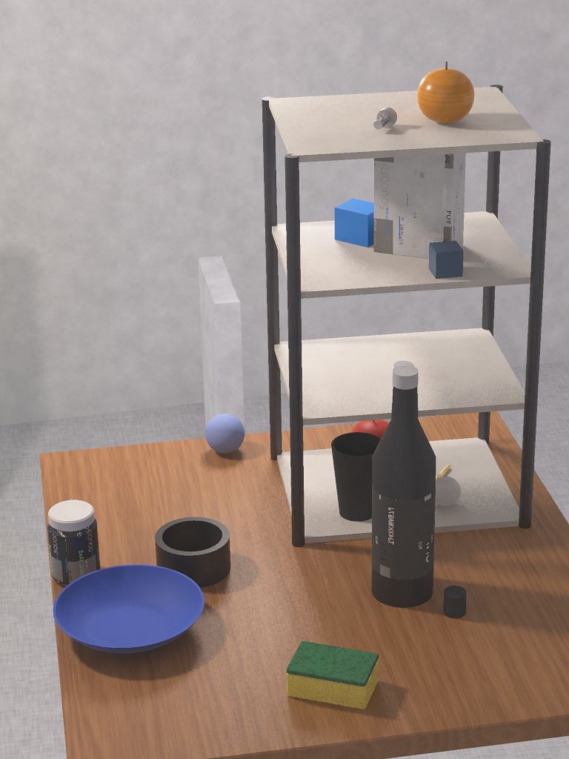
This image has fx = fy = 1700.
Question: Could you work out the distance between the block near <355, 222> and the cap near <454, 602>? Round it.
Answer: Around 0.5m.

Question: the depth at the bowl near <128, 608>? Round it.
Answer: Around 2.1m.

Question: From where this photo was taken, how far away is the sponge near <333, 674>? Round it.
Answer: Around 1.9m.

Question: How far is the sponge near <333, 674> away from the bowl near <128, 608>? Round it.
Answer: Around 0.3m.

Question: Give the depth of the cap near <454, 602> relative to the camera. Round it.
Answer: Around 2.0m.

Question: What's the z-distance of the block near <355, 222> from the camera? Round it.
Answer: Around 2.2m.

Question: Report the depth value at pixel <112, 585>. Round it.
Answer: Around 2.1m.

